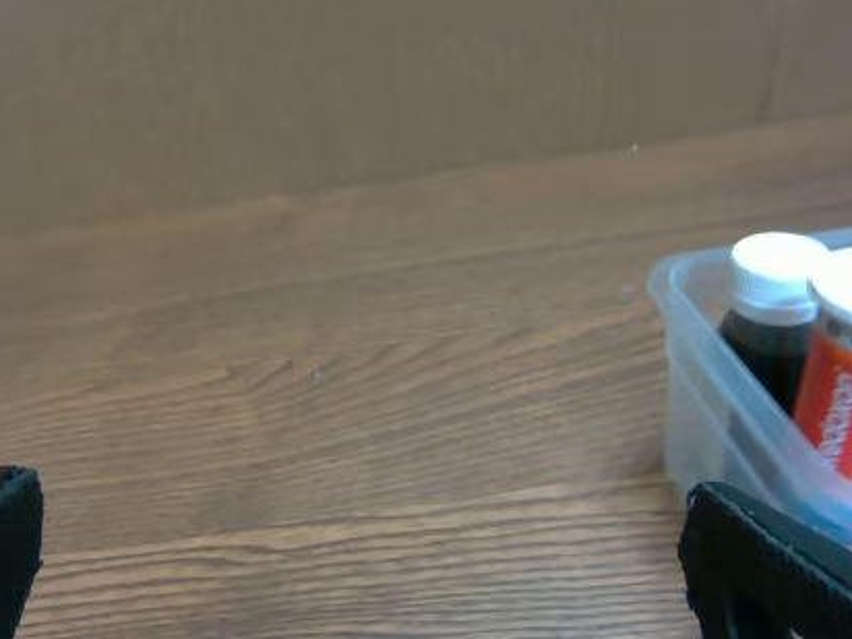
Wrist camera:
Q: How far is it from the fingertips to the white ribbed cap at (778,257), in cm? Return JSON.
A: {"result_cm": 19.6}
